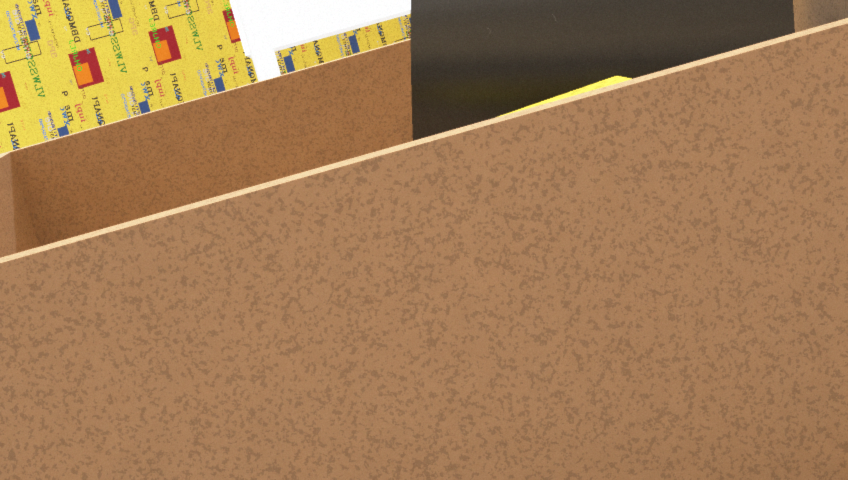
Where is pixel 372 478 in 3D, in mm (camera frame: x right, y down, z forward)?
(-8, 35, 295)

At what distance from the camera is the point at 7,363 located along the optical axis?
289 millimetres

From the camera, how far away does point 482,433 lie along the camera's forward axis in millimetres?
295

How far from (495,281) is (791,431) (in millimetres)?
50

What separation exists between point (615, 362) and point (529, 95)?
232 mm

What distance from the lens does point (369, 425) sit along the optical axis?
0.294 m

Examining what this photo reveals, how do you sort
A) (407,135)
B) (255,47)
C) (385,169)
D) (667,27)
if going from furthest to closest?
(255,47), (407,135), (667,27), (385,169)

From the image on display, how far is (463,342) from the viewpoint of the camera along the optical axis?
0.294 m

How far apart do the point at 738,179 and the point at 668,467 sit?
44mm

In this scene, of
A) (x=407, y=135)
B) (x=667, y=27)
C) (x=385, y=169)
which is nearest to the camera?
(x=385, y=169)

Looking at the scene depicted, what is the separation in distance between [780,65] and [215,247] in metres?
0.087

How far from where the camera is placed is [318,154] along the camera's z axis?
26.01 inches

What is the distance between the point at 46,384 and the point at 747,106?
0.110 meters

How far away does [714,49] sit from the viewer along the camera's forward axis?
20.19 inches

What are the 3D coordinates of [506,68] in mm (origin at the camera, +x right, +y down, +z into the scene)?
(22, -45, 520)

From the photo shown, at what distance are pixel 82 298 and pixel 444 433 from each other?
0.057 meters

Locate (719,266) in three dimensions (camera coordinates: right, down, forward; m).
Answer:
(0.044, 0.004, 0.295)

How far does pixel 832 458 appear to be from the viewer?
300 millimetres

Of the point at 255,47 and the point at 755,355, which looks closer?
the point at 755,355

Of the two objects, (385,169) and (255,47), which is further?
(255,47)

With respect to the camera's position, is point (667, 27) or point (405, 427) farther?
point (667, 27)

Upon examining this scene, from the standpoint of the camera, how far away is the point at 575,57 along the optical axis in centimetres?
51.8

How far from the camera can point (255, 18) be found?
7.770 ft
